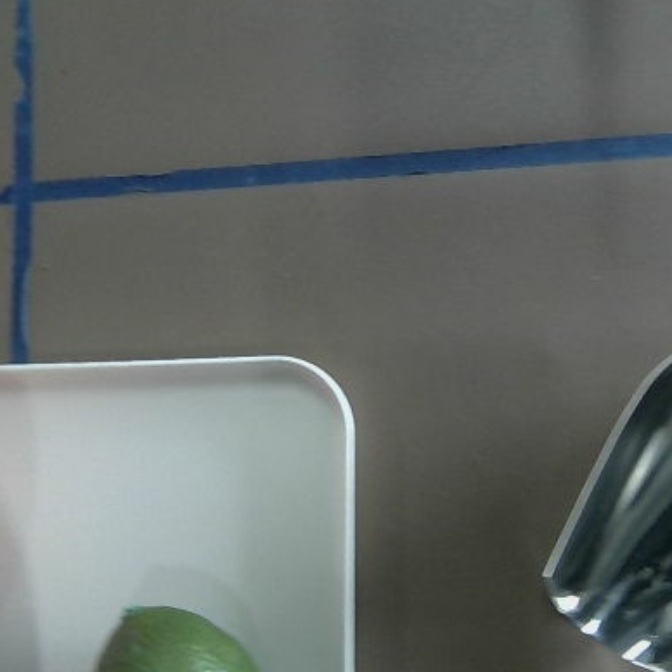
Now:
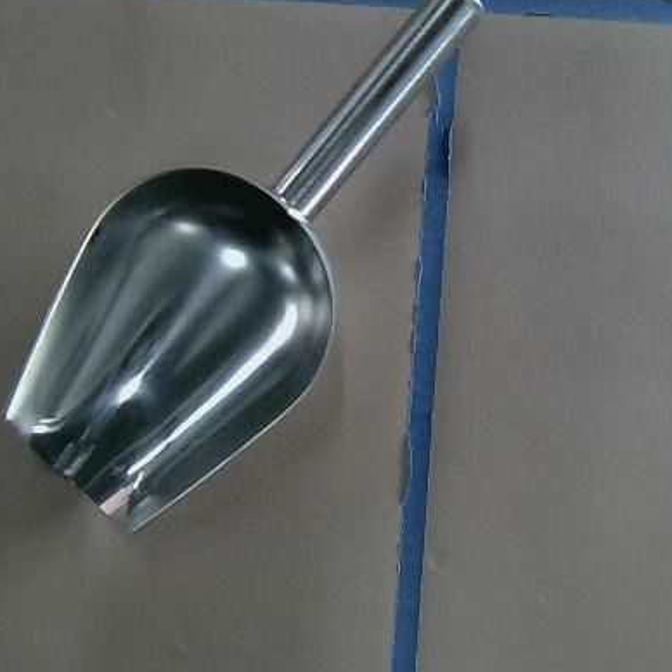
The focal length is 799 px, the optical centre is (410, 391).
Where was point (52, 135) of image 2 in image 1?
[537, 302]
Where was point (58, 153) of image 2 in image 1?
[543, 317]
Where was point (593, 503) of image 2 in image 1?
out of view
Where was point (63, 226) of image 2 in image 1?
[553, 385]
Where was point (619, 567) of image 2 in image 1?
out of view
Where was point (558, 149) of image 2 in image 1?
out of view
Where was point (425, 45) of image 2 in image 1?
out of view
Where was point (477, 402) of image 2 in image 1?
out of view
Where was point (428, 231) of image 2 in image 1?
out of view
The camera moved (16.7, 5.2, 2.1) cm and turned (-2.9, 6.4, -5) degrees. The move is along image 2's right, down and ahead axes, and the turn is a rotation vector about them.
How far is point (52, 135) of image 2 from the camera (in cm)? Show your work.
In image 1: (537, 302)
Lens distortion: small
With the camera's turn undone = (537, 302) rotated by (2.9, -6.4, 5) degrees = (456, 270)
Parallax in x = 456 - 52 = 404 px
Pixels from centre = 456 - 410 = 46 px
Depth = (focal length * move right - pixels from centre * move ahead) / parallax = (799 * 16.7 - 46 * 2.1) / 404 = (13343.3 - 96.6) / 404 = 13246.7 / 404 = 32.8 cm
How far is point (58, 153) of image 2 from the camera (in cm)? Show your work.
In image 1: (543, 317)
Lens distortion: small
With the camera's turn undone = (543, 317) rotated by (2.9, -6.4, 5) degrees = (461, 285)
Parallax in x = 461 - 58 = 403 px
Pixels from centre = 461 - 410 = 51 px
Depth = (focal length * move right - pixels from centre * move ahead) / parallax = (799 * 16.7 - 51 * 2.1) / 403 = (13343.3 - 107.1) / 403 = 13236.2 / 403 = 32.8 cm
